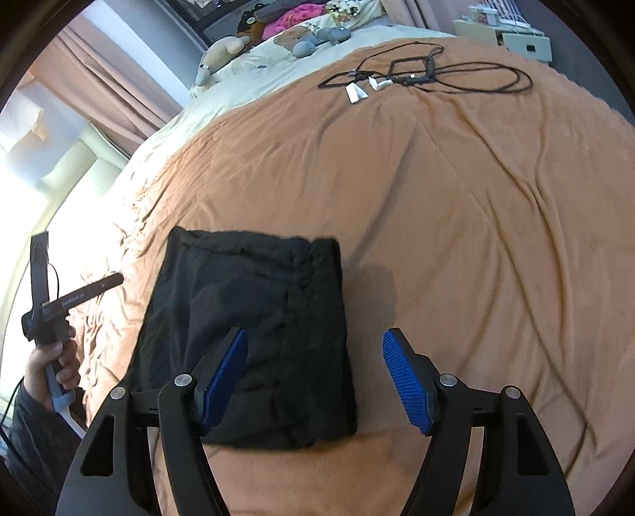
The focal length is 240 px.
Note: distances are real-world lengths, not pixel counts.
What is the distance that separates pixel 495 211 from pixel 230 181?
34.7 centimetres

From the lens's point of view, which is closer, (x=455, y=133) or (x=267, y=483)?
(x=267, y=483)

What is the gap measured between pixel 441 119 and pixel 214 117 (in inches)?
24.51

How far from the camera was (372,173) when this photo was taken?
0.746ft

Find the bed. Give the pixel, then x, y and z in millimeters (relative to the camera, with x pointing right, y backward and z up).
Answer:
[457,238], at (101, -163, 24)

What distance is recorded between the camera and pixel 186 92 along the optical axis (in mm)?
875

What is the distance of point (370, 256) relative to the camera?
192mm

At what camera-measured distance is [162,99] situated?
841 millimetres

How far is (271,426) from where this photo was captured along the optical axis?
0.433 ft

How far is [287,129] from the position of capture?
1.162 ft

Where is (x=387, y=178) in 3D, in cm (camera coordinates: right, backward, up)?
(6.4, -21.7, 8.6)

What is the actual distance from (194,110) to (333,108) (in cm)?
67.5

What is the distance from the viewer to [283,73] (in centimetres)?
59.3

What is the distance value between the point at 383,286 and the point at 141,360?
316mm

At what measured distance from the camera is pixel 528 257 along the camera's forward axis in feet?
0.414

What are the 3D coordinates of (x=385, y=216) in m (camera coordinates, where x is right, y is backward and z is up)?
(0.055, -0.201, 0.046)

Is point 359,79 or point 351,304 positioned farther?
point 359,79

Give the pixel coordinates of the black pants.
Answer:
(254,330)

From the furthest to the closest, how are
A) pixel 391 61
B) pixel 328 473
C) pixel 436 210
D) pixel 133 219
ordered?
pixel 133 219
pixel 391 61
pixel 436 210
pixel 328 473
